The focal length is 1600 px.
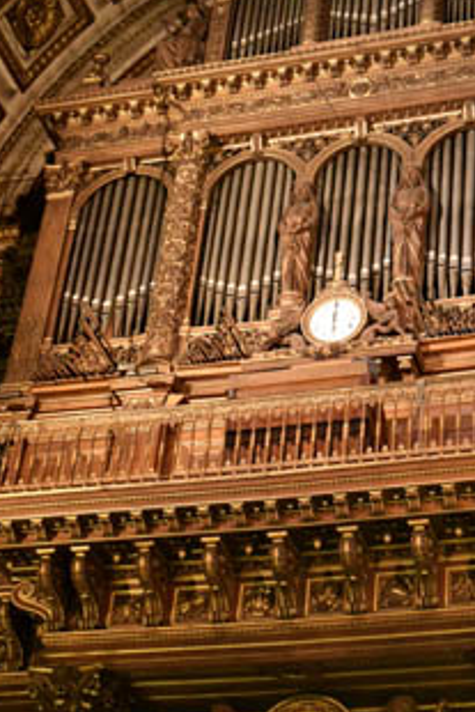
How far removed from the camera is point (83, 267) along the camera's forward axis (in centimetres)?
1460

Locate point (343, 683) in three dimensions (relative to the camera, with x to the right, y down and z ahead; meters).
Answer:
(0.77, 2.38, 11.56)

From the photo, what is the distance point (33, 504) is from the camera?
11.6 m

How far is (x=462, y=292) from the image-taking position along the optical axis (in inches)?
507

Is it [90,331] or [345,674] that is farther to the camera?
[90,331]

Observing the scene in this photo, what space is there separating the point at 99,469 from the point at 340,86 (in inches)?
186

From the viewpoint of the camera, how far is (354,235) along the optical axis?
13.6m

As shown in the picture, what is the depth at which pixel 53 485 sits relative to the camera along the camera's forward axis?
11.7 metres

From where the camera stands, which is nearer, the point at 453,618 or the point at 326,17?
the point at 453,618

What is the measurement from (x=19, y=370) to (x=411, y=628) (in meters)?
4.51

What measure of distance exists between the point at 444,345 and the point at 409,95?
286 cm

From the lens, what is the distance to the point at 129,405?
1314cm

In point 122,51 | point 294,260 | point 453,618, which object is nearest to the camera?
point 453,618

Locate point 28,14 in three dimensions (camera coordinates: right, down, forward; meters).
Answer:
(-2.25, -3.67, 17.73)

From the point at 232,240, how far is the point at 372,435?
10.5ft

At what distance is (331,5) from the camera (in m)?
15.6

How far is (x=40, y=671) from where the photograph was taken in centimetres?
1206

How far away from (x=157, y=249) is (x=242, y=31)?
2688mm

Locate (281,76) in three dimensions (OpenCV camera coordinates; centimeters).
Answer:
(41, -257, 1499)

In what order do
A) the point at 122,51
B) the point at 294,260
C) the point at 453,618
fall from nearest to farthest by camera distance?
the point at 453,618, the point at 294,260, the point at 122,51

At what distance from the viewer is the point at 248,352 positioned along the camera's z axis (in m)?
13.2

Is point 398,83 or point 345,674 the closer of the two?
point 345,674

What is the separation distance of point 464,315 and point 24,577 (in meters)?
3.99
